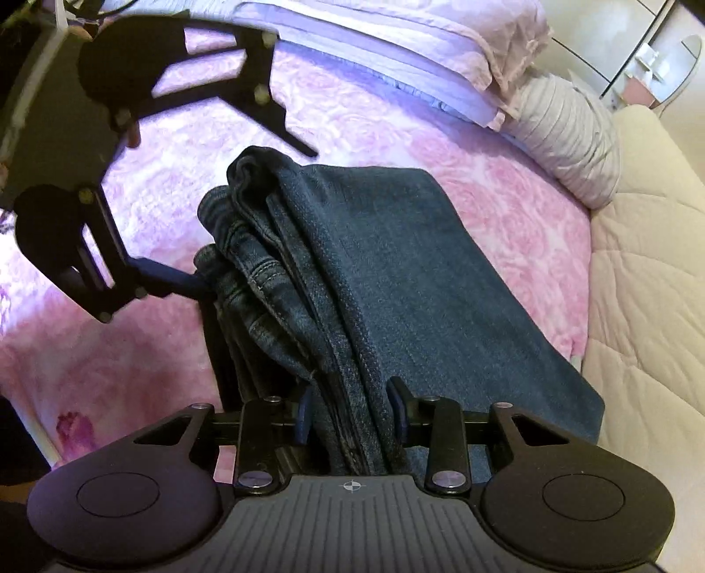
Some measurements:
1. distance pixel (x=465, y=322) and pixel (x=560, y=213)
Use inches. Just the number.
18
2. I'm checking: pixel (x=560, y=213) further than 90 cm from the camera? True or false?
false
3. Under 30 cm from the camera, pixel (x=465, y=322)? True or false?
true
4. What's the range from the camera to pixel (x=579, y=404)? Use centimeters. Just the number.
22
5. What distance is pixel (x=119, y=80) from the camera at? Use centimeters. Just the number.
9
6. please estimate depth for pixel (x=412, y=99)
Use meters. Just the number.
0.58
